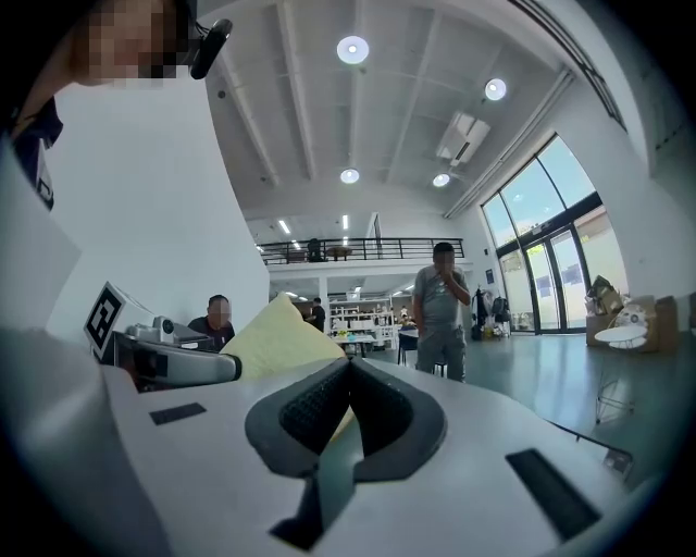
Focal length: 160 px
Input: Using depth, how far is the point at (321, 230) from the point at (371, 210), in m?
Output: 1.990
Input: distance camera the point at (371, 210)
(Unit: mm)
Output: 5338
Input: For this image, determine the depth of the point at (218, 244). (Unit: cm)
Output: 153.4
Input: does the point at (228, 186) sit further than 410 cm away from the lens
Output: no
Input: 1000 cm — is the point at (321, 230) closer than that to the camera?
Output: yes
